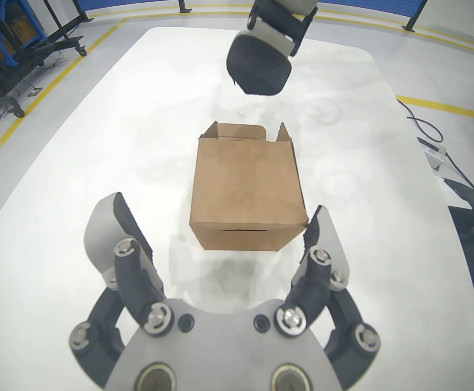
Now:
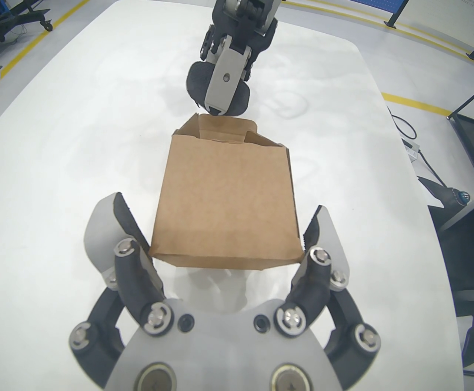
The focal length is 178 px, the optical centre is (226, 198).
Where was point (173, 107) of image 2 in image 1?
[203, 118]
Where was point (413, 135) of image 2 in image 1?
[439, 138]
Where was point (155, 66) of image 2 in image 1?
[187, 85]
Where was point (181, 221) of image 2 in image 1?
[222, 195]
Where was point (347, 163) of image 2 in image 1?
[363, 161]
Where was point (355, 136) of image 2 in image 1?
[370, 136]
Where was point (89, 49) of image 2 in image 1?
[131, 73]
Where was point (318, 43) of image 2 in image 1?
[332, 55]
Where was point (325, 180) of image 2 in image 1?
[341, 175]
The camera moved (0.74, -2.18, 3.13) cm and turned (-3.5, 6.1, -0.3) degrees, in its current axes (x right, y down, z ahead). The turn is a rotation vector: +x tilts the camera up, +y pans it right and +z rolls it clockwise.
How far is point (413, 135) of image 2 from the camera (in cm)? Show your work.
Same point in image 1: (439, 138)
Lens distortion: too large to triangulate
Depth ≈ 113.3 cm
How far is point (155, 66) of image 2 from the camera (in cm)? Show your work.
Same point in image 1: (187, 85)
Lens distortion: too large to triangulate
Depth ≈ 27.5 cm
